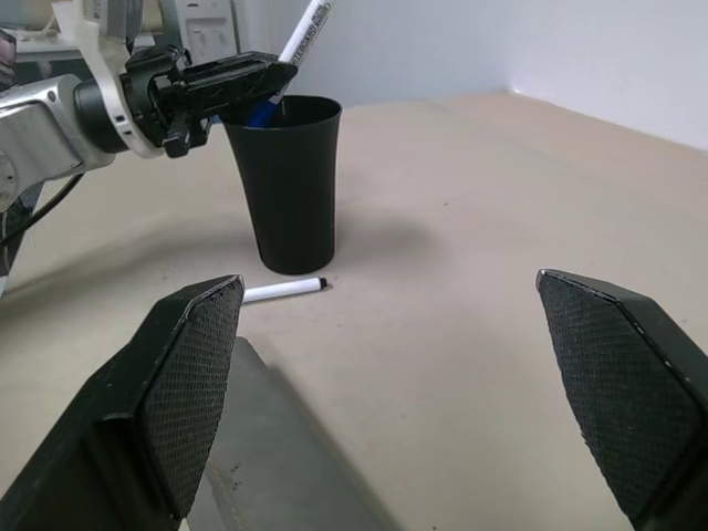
Compute the depth of pixel (418, 487) in camera coordinates.
0.20 m.
Where along the depth axis is pixel (372, 264), counting from the camera?
0.36 m.
I need to know which of pixel (373, 453) and pixel (250, 266) is farther from the camera.
Pixel (250, 266).
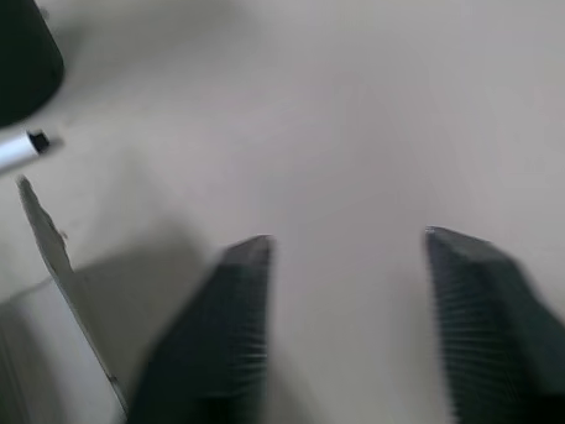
Compute the depth of pixel (52, 100) in camera coordinates.
0.23 m.
Where along the depth axis is pixel (169, 209), counting from the camera?
0.19 m.
I need to know which of pixel (495, 282) and pixel (15, 161) is farther from the camera.
Pixel (15, 161).
